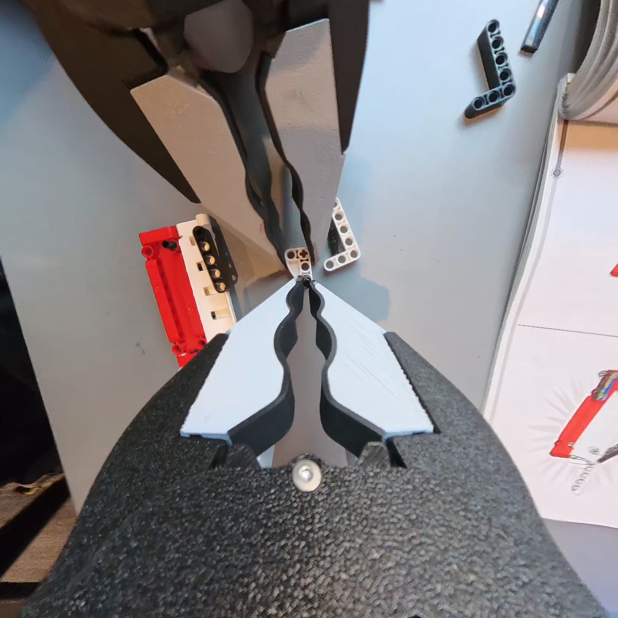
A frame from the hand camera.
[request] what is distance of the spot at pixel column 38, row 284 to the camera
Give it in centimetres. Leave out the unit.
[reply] 17.7
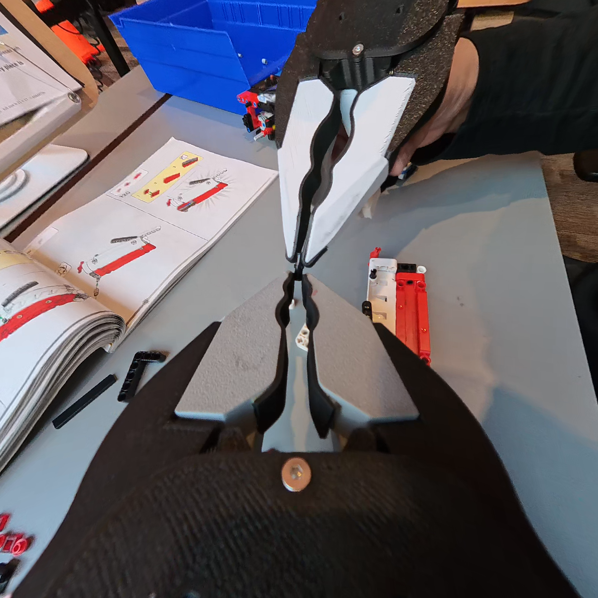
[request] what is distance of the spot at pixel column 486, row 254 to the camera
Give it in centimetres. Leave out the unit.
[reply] 23.1
